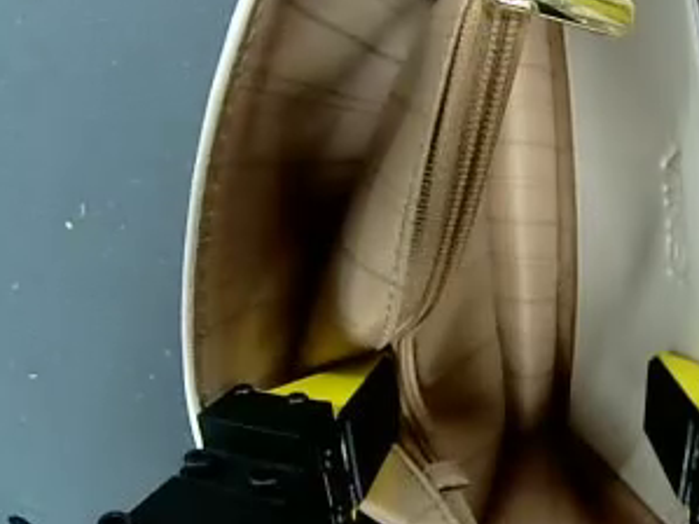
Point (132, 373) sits 7.6 inches from the camera.
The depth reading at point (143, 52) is 6.8 inches.
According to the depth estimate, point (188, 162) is 7.0 inches from the camera.
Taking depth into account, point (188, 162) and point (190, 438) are 4.3 inches apart.
